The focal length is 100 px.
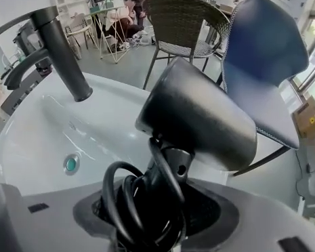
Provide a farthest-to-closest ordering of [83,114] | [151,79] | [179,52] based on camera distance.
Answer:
[151,79] → [179,52] → [83,114]

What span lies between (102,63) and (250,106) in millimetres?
1644

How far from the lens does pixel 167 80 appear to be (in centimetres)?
7.4

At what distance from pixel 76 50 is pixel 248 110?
246.3 centimetres

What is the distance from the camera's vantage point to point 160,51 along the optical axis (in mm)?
1360

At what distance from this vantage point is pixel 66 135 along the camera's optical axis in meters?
0.197

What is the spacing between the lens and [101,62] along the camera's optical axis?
4.019 feet

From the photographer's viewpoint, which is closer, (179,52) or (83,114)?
(83,114)

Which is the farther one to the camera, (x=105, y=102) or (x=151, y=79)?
(x=151, y=79)

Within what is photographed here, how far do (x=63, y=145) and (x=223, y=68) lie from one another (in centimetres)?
63.9

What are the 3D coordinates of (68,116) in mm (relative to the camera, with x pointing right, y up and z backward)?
(-193, 22, -182)

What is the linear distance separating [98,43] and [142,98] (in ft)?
8.102

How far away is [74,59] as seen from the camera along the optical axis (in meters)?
0.131

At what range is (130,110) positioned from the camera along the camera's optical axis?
17.1 cm

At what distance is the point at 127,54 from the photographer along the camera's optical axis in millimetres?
1329

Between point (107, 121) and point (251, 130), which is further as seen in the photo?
point (107, 121)

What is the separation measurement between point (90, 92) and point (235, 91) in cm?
41.8

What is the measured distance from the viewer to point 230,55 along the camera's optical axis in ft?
1.226

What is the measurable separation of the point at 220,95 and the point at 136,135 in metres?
0.123

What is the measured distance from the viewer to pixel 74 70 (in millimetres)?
139

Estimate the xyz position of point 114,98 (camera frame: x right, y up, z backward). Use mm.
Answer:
(-81, 53, -184)

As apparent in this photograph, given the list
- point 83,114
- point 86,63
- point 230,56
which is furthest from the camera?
point 86,63

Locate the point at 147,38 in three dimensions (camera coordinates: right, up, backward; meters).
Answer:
(-0.175, 1.524, -1.465)
